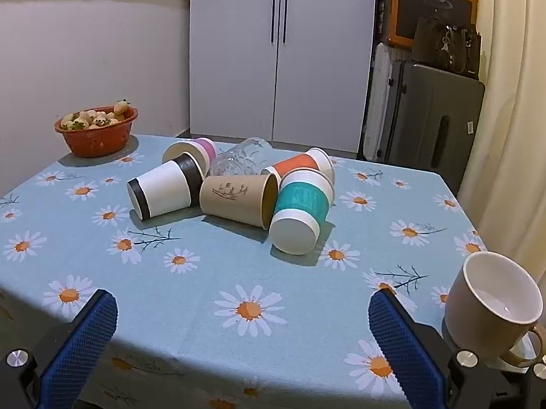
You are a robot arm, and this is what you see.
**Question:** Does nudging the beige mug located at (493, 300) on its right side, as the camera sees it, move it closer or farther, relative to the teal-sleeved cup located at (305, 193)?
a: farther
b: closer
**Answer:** b: closer

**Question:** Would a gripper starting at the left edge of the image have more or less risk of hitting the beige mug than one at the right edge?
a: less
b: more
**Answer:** a: less

